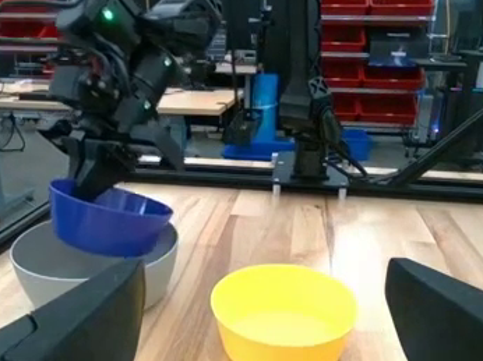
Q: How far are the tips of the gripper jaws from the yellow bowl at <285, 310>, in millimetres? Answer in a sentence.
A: The Euclidean distance from the gripper fingertips to the yellow bowl at <285, 310> is 321 mm.
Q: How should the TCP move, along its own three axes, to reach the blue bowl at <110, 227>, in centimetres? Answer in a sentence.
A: Using the gripper's own axes, the move from the fingertips to the blue bowl at <110, 227> is 11.3 cm left, 9.8 cm down and 26.4 cm forward.
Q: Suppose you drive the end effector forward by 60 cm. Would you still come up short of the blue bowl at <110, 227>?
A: no
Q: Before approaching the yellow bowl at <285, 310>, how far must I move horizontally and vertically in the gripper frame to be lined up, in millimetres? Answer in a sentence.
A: The in-plane displacement from the gripper axis to the yellow bowl at <285, 310> amounts to 41 mm right and 180 mm down.
